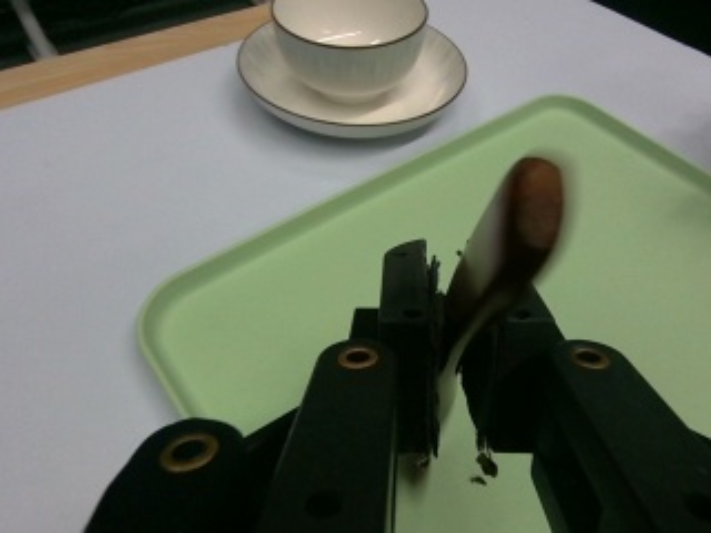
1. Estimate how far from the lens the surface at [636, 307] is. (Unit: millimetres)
Depth: 277 millimetres.
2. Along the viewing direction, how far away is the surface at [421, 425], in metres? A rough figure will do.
About 0.08 metres.
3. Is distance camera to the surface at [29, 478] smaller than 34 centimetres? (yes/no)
yes
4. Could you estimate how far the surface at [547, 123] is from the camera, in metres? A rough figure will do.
Maybe 0.39 metres.
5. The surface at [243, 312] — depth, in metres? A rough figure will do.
The camera is 0.27 metres from the surface at [243, 312].
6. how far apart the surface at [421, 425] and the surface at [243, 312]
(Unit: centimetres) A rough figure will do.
Around 20 centimetres, point to point.
